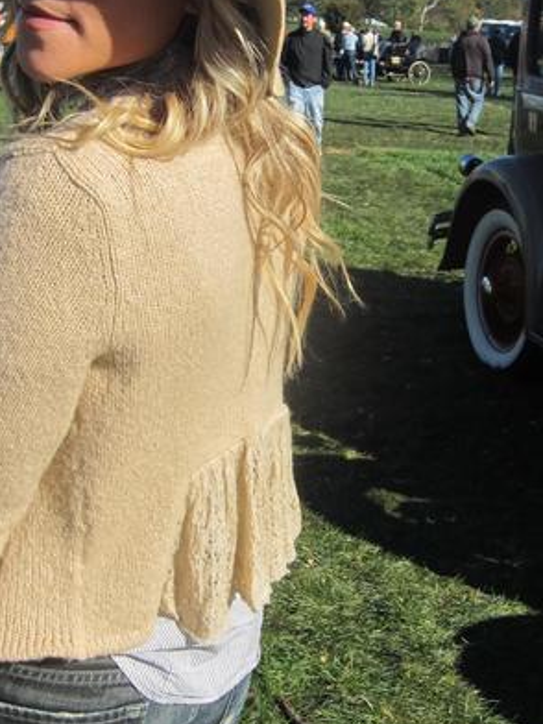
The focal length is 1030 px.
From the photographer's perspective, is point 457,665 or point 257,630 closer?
point 257,630

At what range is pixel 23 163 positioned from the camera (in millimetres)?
995

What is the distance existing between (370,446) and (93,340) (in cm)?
371

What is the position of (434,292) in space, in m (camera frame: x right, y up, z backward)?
(1.13, 0.48, -7.10)

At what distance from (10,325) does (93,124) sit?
22cm

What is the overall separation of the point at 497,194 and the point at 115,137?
500 centimetres

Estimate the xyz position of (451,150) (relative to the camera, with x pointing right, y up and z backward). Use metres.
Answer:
(2.44, 2.86, -13.84)

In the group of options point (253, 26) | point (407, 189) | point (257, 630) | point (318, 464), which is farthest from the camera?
point (407, 189)

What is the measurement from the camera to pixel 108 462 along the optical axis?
111 cm

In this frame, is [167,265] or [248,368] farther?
[248,368]

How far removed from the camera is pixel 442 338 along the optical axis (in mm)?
6210

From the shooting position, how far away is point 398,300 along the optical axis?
22.6 ft

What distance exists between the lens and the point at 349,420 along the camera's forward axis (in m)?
4.96

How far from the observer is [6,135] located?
128 cm

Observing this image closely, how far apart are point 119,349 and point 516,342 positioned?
182 inches

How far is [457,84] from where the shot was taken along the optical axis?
15.9 metres

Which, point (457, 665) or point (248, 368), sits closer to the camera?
point (248, 368)

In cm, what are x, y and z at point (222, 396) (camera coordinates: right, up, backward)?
(-6, -4, -120)

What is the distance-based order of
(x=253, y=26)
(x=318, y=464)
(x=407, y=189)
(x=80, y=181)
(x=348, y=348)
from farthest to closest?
(x=407, y=189) > (x=348, y=348) > (x=318, y=464) > (x=253, y=26) > (x=80, y=181)

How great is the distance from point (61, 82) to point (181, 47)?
0.15 metres

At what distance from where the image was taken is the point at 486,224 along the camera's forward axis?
5711mm

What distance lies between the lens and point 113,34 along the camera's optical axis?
1.14 m

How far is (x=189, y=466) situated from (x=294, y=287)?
1.08 ft
